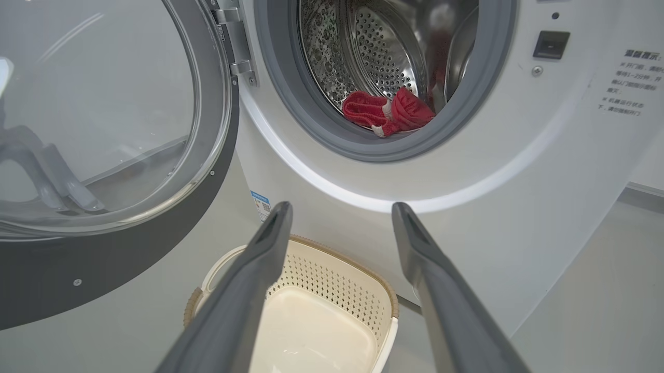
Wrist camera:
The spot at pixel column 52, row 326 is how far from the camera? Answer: 48.1cm.
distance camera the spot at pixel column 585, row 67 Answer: 17.9cm.
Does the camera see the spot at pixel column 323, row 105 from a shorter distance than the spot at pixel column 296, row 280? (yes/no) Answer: Yes.
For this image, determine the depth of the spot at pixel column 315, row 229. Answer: 50.0cm.
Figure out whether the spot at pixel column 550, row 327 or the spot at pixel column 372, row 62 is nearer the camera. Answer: The spot at pixel column 550, row 327.
